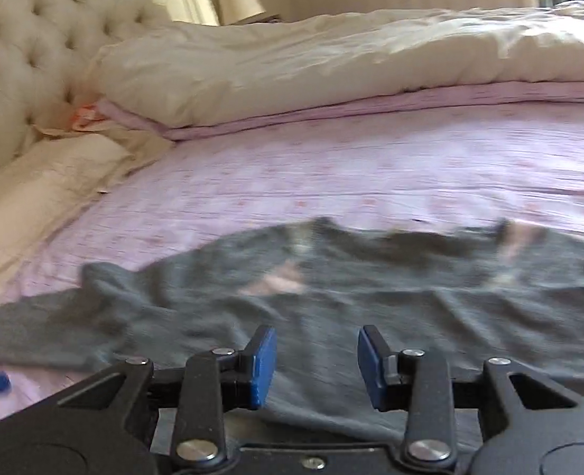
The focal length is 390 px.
<question>From this vantage point, how far off is the point at <118, 320>, in cm? Leave out the unit.</question>
<answer>32.3</answer>
<question>From this vantage point, how far off is the point at <176, 335>, in cm? Leave out the unit.</question>
<answer>29.9</answer>
<question>From this vantage point, how far off is the point at <418, 430>, in cm? Leave out the unit.</question>
<answer>6.1</answer>
<question>From this vantage point, how far off is the point at <330, 58>, in cm? Leave out the unit.</question>
<answer>65.3</answer>
